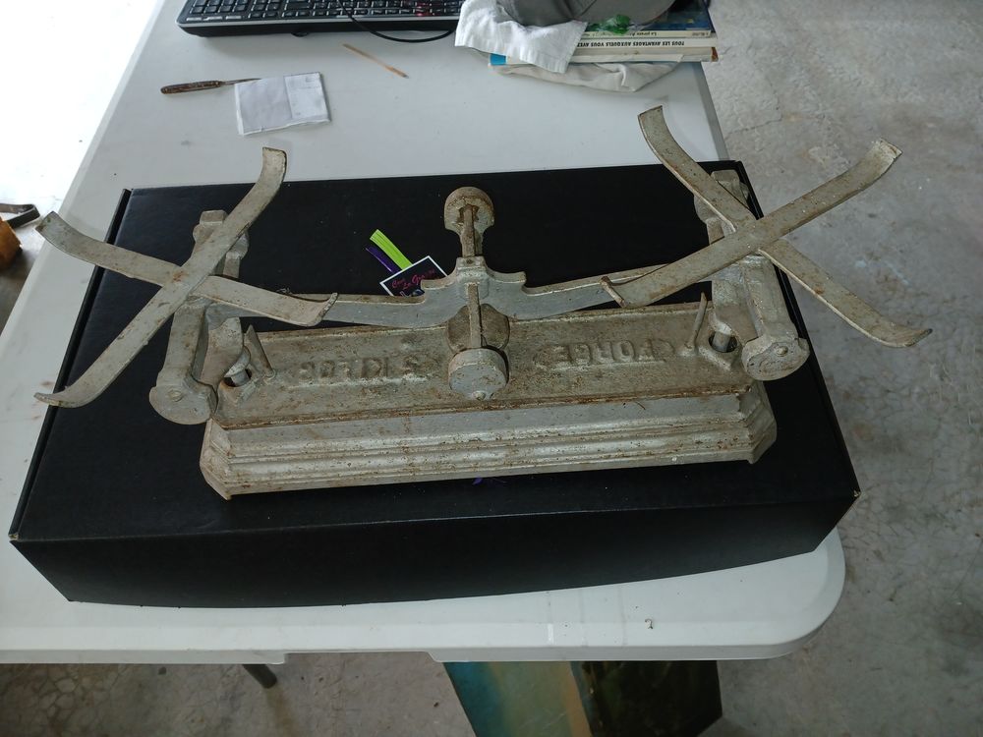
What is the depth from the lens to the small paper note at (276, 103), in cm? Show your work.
Edge pixels: (235, 112), (326, 97)
True size across the view ~ 11.5 cm
Size in the image = sqrt((326 - 235)**2 + (112 - 97)**2) = 92 px
Focal length ~ 740 px
Distance from the camera = focal length * true size / size in the image = 740 * 11.5 / 92 = 92.5 cm
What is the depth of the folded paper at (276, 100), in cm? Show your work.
Edge pixels: (235, 111), (326, 97)
True size across the view ~ 11.5 cm
Size in the image = sqrt((326 - 235)**2 + (111 - 97)**2) = 92 px
Distance from the camera = focal length * true size / size in the image = 740 * 11.5 / 92 = 92.5 cm
